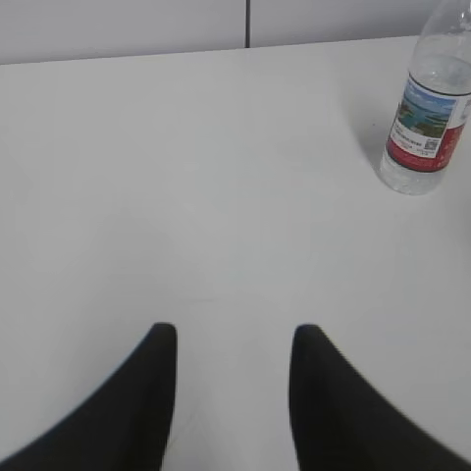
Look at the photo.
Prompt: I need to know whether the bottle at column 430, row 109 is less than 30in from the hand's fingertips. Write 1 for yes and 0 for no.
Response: 1

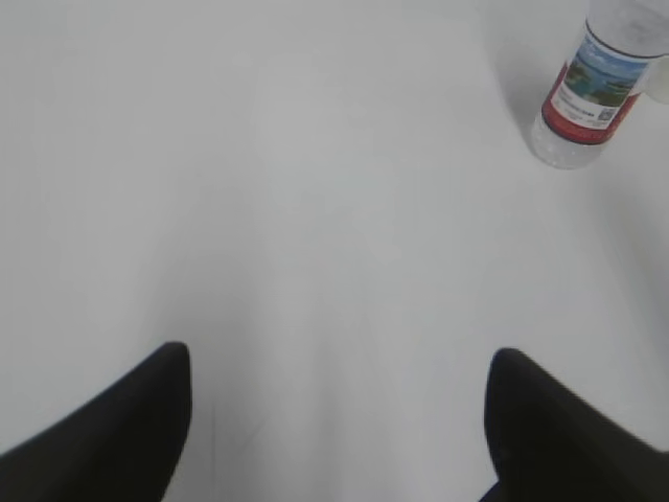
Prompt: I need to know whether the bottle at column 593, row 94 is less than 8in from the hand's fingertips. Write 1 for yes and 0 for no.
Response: 0

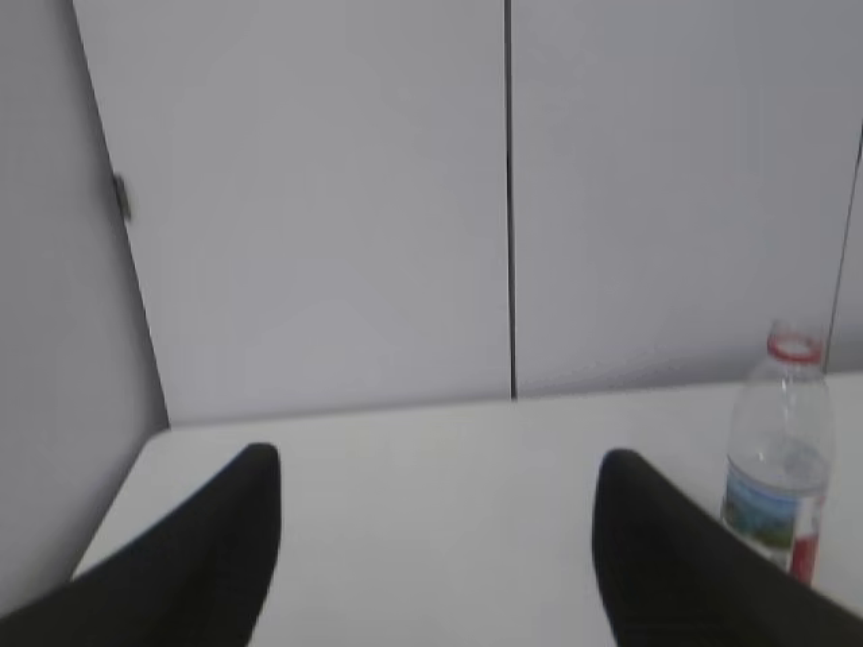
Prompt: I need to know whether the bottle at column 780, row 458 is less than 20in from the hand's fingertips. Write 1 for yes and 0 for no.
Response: 1

